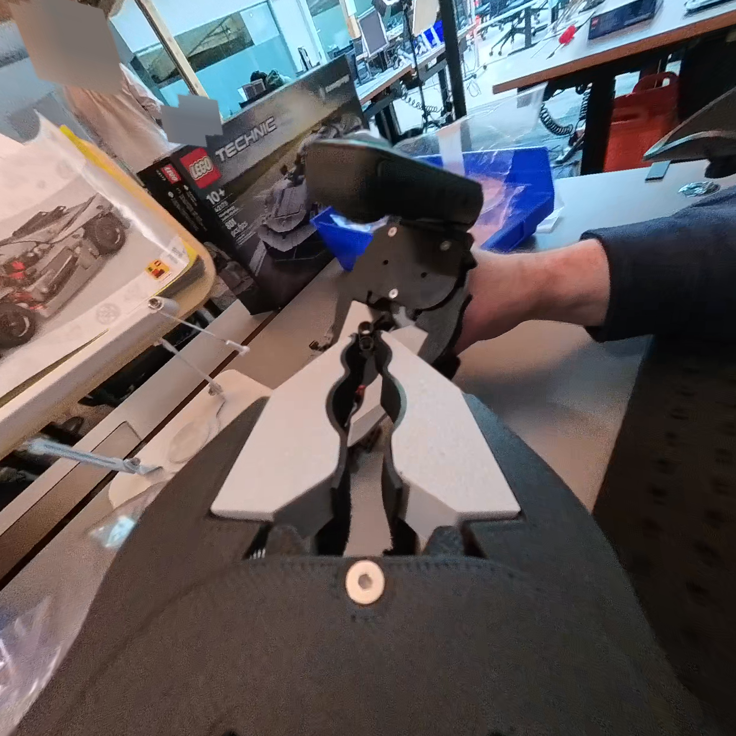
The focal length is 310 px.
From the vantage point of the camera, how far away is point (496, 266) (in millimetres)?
219

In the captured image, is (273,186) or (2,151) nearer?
(2,151)

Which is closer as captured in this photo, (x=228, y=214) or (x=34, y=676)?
(x=34, y=676)

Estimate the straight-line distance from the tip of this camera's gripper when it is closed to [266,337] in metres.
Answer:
0.417

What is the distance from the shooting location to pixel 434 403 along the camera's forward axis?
0.092m

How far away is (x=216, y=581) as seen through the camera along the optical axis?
0.162ft

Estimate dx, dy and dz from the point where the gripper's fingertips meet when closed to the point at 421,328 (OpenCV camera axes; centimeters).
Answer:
(3.3, -0.9, 4.2)

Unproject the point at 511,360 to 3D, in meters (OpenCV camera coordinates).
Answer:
(0.147, -0.008, 0.315)

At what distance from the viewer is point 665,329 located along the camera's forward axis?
23.5cm

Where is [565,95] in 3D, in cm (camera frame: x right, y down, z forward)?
(165.3, -227.8, 258.3)

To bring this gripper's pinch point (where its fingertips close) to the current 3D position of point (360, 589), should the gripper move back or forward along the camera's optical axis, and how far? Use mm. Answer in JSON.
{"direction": "back", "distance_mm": 99}

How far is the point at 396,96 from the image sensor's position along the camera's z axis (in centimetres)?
236.7

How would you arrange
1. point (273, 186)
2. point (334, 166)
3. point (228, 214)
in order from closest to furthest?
1. point (334, 166)
2. point (228, 214)
3. point (273, 186)

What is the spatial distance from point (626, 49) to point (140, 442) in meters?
1.738

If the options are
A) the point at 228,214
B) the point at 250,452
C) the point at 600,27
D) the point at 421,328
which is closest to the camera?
the point at 250,452

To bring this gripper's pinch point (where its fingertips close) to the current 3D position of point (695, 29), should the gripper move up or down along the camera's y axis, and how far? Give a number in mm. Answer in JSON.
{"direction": "up", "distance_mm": 992}

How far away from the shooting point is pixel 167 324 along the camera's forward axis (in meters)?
0.308

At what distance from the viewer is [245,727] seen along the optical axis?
0.037 m

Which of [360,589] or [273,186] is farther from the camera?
[273,186]

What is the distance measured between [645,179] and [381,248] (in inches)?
18.33

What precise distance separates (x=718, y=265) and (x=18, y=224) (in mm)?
555

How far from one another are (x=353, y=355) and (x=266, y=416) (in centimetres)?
4.7

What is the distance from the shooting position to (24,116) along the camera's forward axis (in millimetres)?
3662

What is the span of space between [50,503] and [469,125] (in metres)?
0.800

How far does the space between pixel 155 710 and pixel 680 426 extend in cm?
29.2

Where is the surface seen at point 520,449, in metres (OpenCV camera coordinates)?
(0.038, 0.020, 0.077)

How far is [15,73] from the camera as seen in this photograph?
371.4 centimetres
